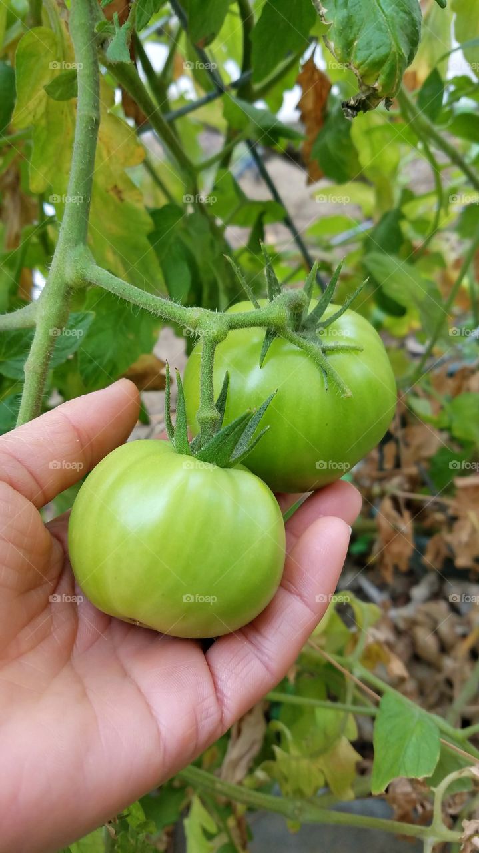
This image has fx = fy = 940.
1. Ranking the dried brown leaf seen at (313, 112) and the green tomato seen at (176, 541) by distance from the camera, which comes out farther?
the dried brown leaf
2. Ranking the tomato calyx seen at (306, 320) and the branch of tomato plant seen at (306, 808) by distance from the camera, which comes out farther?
the branch of tomato plant
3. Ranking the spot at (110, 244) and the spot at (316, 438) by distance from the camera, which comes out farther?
the spot at (110, 244)
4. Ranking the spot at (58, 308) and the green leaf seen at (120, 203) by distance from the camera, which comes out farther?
the green leaf seen at (120, 203)
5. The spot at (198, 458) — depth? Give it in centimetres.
28.8 cm
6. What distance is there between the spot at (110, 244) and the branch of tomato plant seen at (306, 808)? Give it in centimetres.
23.1 cm
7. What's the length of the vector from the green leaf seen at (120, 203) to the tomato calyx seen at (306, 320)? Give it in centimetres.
8.9 cm
